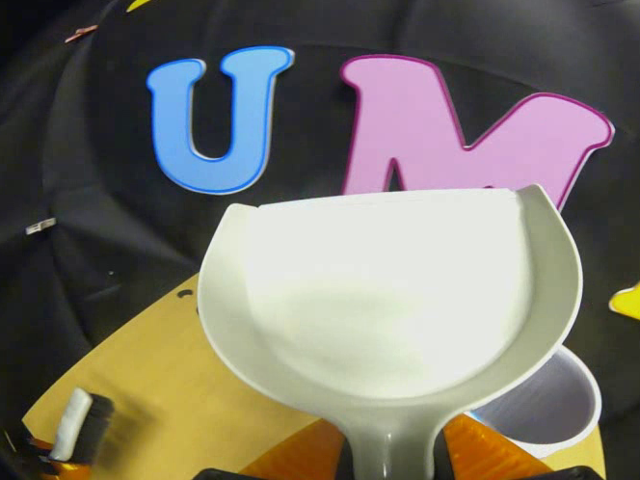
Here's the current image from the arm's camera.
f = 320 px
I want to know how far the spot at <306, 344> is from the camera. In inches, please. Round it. Around 6in
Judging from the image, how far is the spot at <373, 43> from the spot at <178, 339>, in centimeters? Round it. Around 71cm
